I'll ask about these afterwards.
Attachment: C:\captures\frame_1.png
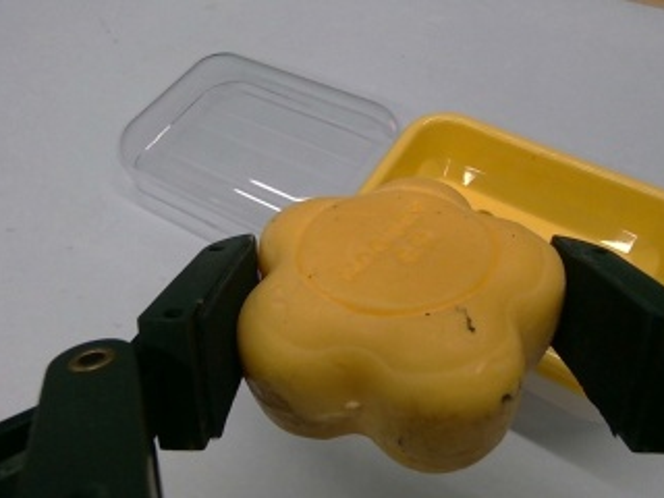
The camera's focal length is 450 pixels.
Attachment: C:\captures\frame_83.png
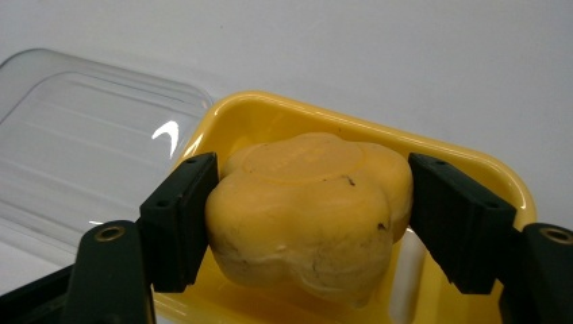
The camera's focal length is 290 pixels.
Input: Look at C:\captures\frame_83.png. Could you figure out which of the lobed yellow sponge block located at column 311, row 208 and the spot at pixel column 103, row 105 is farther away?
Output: the spot at pixel column 103, row 105
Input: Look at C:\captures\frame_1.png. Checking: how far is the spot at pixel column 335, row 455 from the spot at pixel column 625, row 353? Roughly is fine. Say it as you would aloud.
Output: one hundred twenty-one millimetres
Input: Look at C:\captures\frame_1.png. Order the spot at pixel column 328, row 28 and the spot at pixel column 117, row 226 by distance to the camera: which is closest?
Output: the spot at pixel column 117, row 226
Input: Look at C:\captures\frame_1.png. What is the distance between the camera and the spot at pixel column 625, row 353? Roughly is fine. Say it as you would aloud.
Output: seventy-one millimetres
